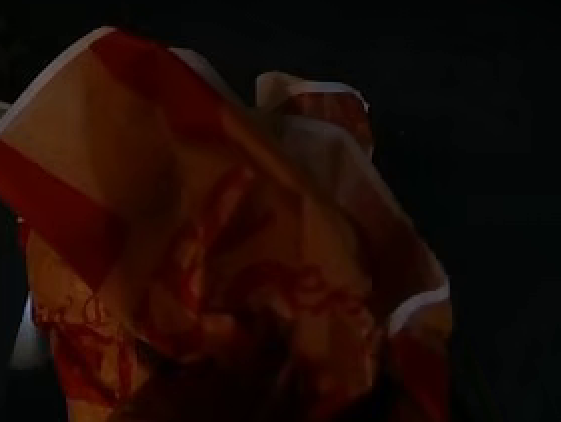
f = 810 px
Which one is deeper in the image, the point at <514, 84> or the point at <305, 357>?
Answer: The point at <514, 84>.
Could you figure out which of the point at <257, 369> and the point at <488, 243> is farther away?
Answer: The point at <488, 243>.
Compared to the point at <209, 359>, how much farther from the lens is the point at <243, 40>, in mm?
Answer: 487 mm.
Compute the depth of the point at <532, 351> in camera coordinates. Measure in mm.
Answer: 646 mm.
